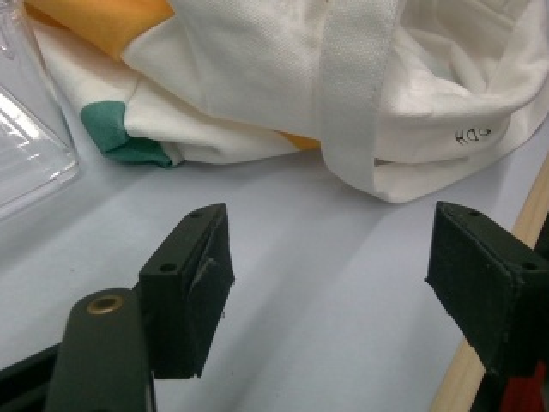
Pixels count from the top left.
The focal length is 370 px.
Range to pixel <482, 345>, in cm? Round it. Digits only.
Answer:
8
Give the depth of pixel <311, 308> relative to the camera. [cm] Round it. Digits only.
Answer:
15
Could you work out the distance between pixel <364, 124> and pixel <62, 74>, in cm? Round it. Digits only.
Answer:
15
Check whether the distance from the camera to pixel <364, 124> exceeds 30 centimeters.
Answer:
No
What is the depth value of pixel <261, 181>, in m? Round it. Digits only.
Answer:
0.19
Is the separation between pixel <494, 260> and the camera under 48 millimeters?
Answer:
No
